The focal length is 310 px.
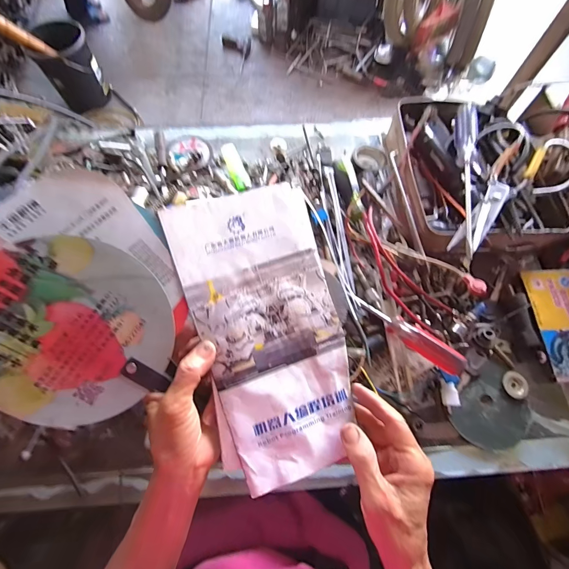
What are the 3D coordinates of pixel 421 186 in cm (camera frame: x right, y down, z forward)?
(19.6, -14.0, 43.6)

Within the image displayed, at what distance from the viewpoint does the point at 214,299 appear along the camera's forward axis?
0.284 metres

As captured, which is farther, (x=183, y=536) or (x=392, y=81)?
(x=392, y=81)

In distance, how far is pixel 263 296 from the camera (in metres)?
0.294

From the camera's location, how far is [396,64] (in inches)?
81.49

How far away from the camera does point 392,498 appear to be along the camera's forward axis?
0.248 meters

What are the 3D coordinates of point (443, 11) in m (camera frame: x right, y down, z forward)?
(0.968, -1.666, 1.866)

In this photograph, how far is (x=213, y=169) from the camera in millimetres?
477

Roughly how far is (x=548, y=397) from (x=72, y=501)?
22.42 inches

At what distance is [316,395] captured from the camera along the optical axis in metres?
0.290

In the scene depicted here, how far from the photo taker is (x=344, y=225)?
0.421 meters

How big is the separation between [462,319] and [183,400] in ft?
1.128

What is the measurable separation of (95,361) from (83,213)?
0.416 ft

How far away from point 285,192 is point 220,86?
80.39 inches

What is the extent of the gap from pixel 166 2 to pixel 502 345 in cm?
266.1

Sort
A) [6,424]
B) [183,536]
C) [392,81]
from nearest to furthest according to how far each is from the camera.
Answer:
[183,536]
[6,424]
[392,81]

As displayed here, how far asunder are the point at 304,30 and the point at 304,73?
37.1 centimetres

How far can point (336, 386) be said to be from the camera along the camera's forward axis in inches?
11.50

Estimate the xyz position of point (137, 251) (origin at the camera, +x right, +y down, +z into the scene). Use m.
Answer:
(-0.129, -0.029, 0.269)

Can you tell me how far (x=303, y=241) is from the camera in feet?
1.008

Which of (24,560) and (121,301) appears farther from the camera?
(24,560)

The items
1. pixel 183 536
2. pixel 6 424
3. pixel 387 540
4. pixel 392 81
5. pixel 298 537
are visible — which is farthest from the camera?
pixel 392 81

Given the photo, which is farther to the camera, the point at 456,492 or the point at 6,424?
the point at 456,492
